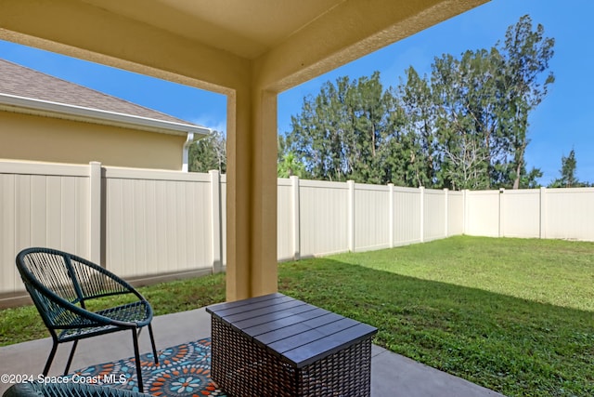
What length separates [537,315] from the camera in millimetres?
3242

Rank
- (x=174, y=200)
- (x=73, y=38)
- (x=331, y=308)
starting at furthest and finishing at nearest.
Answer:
(x=174, y=200) > (x=331, y=308) > (x=73, y=38)

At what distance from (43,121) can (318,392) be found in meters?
5.38

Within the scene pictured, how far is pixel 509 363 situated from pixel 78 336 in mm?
2745

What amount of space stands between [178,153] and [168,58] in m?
4.05

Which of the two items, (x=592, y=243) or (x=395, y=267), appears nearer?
(x=395, y=267)

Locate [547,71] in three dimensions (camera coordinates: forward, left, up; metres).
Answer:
(11.95, -9.55, 4.86)

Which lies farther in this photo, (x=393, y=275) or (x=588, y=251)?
(x=588, y=251)

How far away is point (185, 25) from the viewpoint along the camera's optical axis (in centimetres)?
217

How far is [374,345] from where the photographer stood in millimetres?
2514

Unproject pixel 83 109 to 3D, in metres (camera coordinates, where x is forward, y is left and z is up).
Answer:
(4.70, 3.20, 1.34)

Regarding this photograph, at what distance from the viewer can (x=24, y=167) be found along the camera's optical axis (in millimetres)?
3473

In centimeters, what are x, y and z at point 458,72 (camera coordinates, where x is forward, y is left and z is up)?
(1348, -698, 544)

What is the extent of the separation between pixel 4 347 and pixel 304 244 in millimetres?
4454

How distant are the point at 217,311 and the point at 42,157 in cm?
446

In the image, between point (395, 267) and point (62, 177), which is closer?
point (62, 177)

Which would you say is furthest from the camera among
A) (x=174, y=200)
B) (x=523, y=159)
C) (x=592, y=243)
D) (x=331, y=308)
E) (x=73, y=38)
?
(x=523, y=159)

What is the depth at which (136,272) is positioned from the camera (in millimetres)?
4180

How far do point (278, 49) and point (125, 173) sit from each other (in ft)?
9.39

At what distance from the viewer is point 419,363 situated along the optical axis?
7.23 ft

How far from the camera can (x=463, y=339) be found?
105 inches

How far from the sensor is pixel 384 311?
339cm

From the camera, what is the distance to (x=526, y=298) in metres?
3.81
